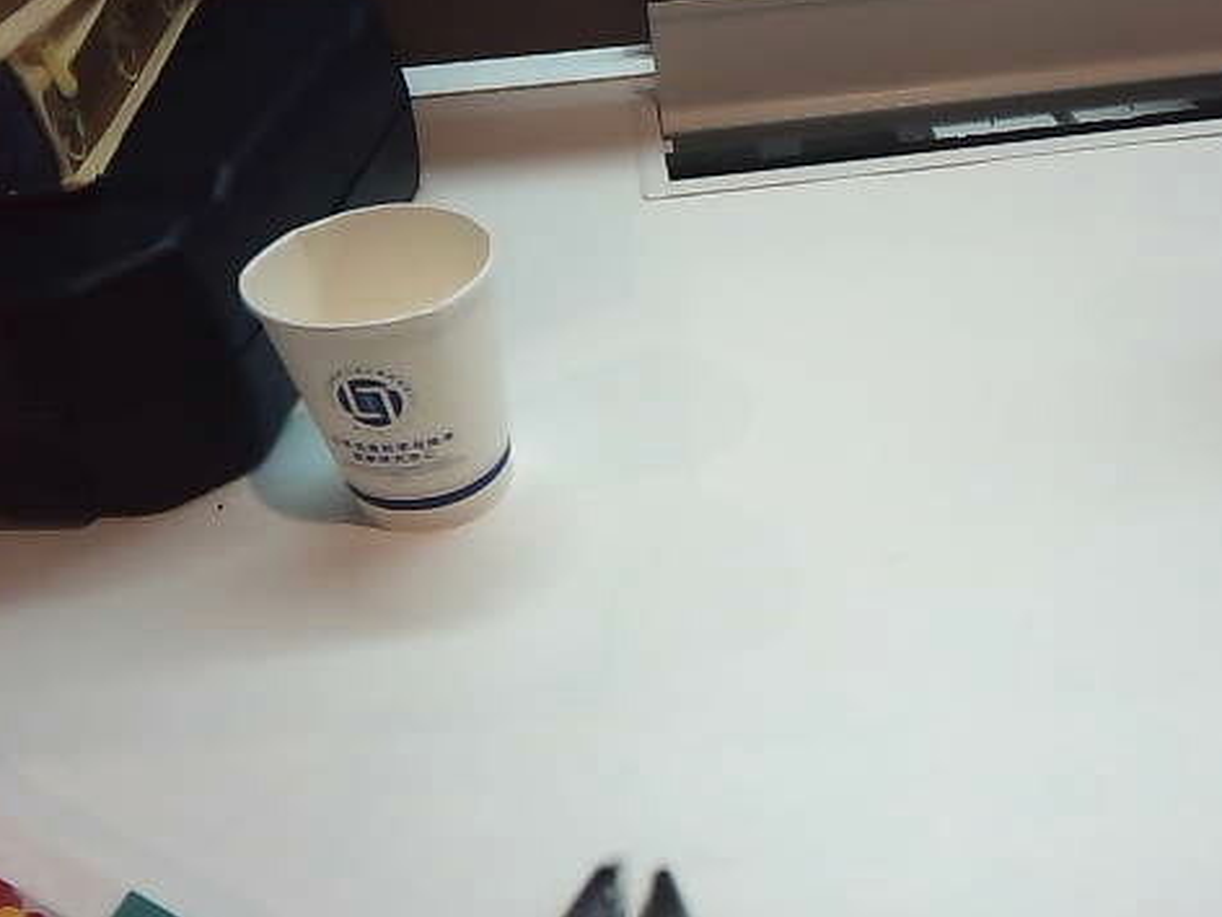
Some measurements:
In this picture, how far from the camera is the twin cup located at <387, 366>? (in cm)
33.4cm
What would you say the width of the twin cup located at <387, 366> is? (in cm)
6.4cm
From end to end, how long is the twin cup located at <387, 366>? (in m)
0.102m
